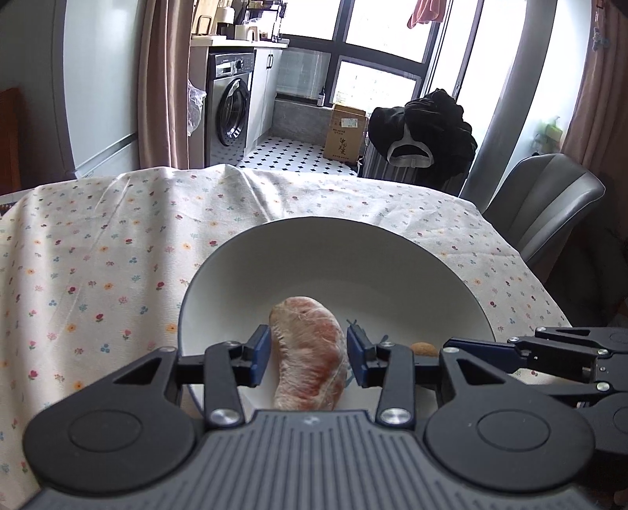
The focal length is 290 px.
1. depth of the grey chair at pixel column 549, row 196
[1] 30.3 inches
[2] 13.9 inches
[1]
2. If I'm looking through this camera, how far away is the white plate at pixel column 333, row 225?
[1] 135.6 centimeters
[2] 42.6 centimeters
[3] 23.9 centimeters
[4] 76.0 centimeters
[3]
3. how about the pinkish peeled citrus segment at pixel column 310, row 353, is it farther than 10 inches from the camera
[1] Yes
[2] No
[2]
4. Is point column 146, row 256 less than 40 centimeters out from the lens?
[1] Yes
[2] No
[1]
